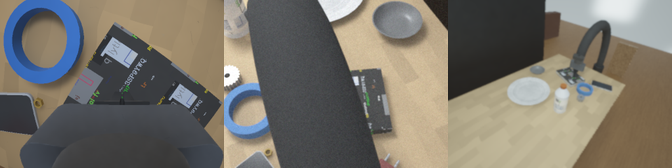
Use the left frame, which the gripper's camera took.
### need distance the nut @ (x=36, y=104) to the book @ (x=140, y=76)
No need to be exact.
150mm

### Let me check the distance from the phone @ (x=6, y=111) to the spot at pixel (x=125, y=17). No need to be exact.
227mm

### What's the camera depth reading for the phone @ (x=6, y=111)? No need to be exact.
210mm

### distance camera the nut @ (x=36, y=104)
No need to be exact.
211mm

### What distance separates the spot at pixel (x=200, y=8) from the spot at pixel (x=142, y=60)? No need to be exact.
115mm

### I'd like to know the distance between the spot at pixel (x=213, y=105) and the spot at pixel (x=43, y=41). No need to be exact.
251mm

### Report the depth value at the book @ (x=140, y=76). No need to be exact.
181mm

